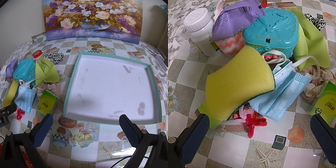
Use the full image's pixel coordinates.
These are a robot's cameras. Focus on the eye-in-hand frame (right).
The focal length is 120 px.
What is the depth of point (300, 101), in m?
0.20
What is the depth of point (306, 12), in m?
0.29
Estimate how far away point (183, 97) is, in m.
0.22
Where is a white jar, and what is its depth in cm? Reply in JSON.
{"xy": [199, 29], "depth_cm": 17.3}
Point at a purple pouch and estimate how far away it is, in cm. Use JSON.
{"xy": [234, 19], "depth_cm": 15.3}
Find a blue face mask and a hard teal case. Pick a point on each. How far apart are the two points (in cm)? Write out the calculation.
Blue face mask: pixel (283, 91), depth ≈ 17.4 cm
Hard teal case: pixel (271, 30), depth ≈ 15.5 cm
Difference across the image ≈ 8.7 cm
Depth difference = 17.4 - 15.5 = 1.9 cm
Total distance = sqrt(difference across the image^2 + depth difference^2) = sqrt(8.7^2 + 1.9^2) = 8.9 cm
